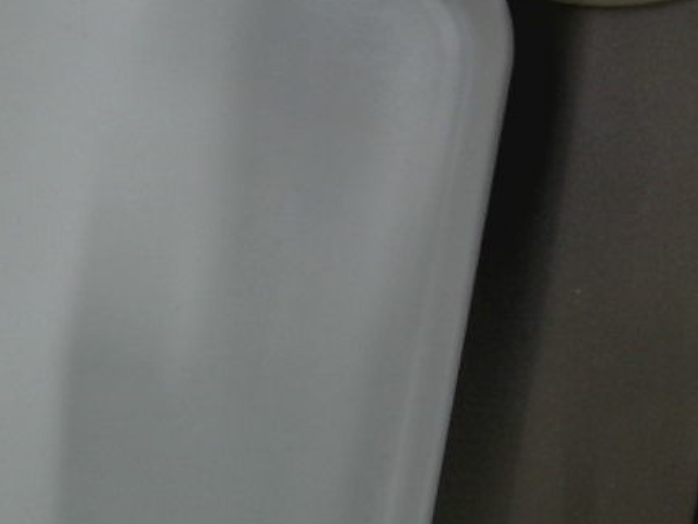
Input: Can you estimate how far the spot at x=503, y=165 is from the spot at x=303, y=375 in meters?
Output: About 0.07 m.
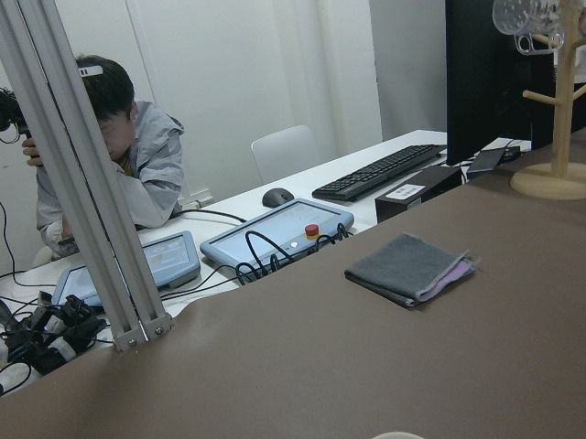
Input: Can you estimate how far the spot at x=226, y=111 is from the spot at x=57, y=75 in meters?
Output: About 2.25 m.
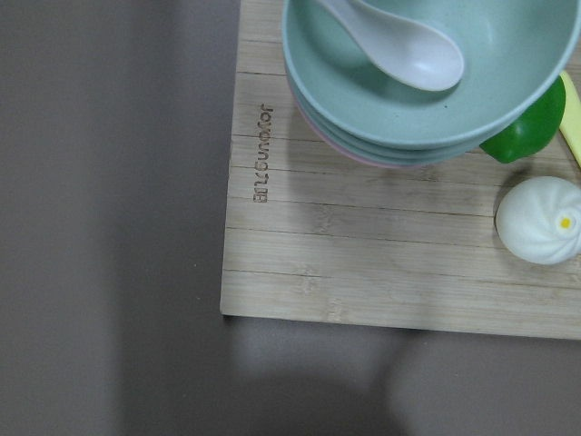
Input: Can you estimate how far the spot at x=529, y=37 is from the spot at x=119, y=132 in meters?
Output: About 0.27 m.
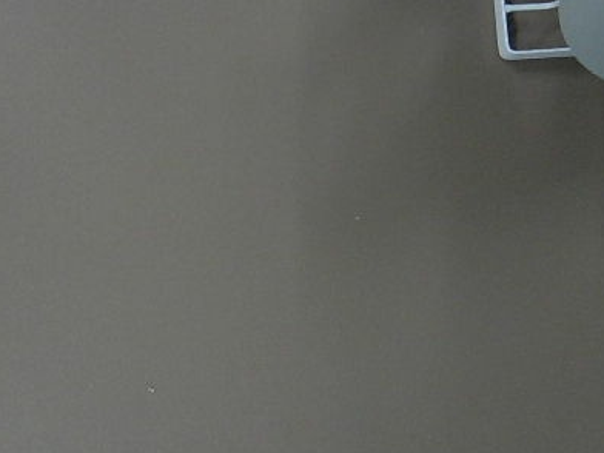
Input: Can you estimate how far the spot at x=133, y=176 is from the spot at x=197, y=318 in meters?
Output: About 0.09 m.
